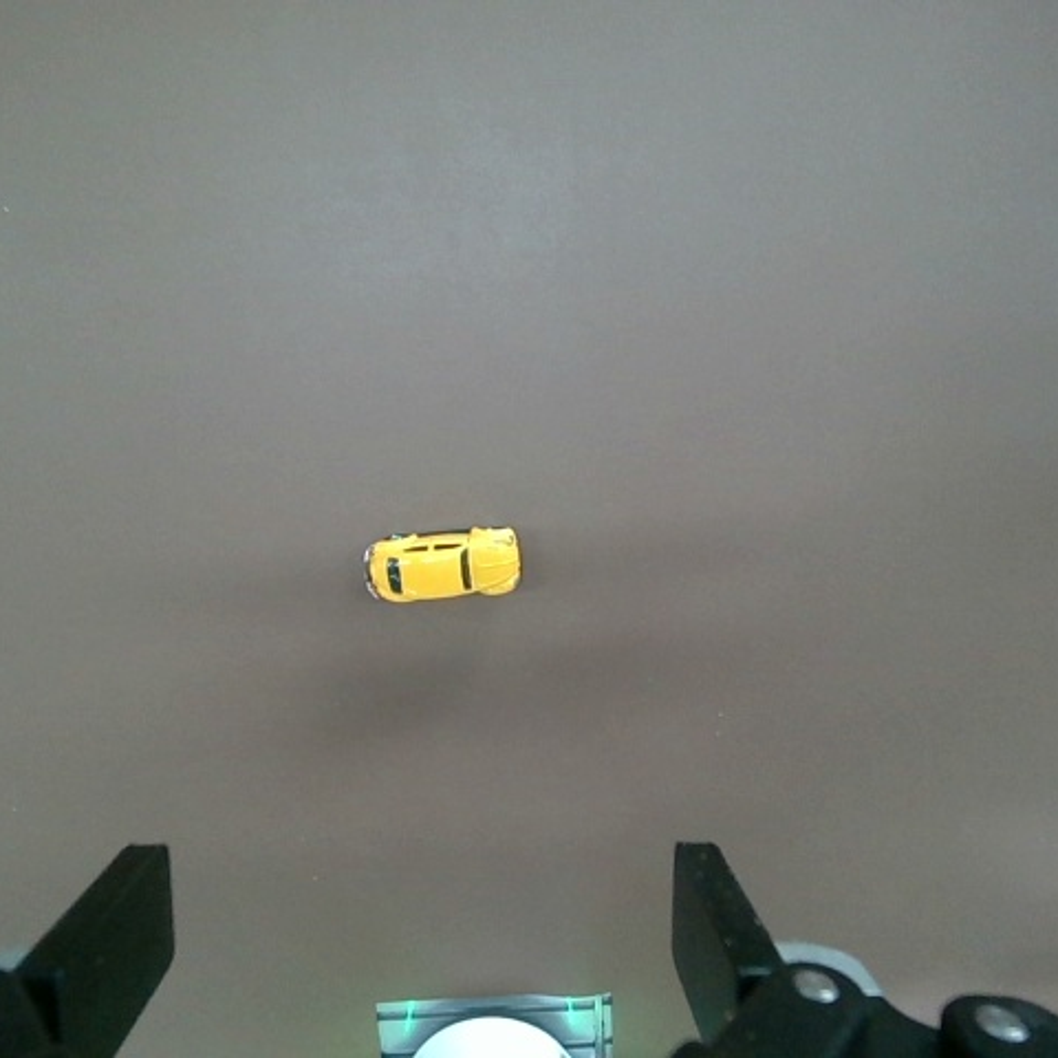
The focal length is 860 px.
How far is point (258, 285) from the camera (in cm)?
58.0
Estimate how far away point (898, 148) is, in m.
0.56
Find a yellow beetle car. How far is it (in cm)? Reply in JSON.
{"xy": [444, 563], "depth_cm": 58.5}
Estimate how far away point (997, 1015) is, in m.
0.10
